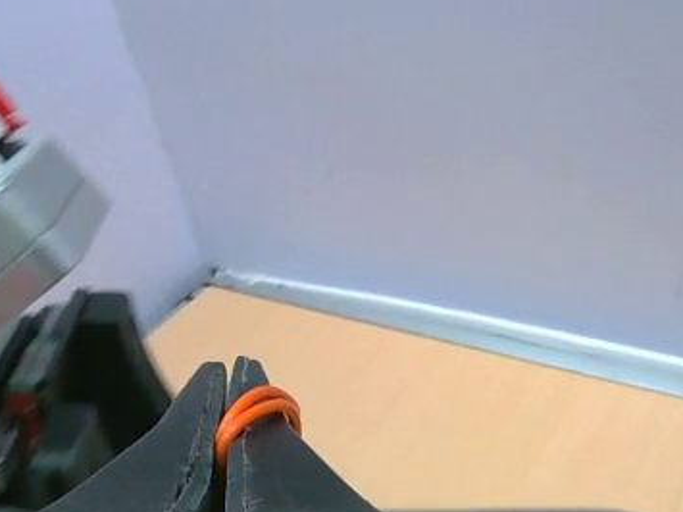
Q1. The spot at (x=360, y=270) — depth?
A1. 75.7cm

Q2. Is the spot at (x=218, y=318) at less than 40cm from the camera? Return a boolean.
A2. False

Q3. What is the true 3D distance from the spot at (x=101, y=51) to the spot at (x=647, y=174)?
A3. 51.2cm

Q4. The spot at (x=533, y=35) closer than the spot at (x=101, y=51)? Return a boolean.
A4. True

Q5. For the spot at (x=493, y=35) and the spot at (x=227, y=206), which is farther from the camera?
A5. The spot at (x=227, y=206)

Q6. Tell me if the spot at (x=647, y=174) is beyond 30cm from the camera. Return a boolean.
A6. True

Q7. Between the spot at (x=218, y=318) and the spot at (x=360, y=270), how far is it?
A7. 15.5cm

